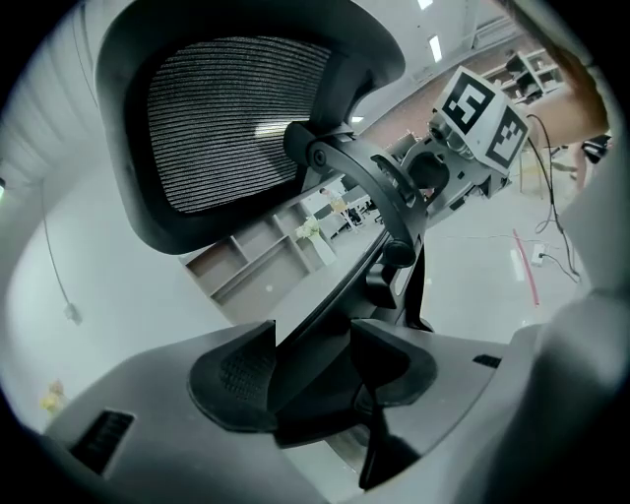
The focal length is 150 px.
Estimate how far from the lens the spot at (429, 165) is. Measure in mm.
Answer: The range from the camera to the spot at (429, 165) is 165 mm.
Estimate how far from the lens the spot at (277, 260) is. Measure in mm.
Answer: The range from the camera to the spot at (277, 260) is 1015 mm.
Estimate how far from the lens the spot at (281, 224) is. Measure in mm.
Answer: The range from the camera to the spot at (281, 224) is 1004 mm.
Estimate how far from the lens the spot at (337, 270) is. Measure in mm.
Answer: The range from the camera to the spot at (337, 270) is 902 mm.
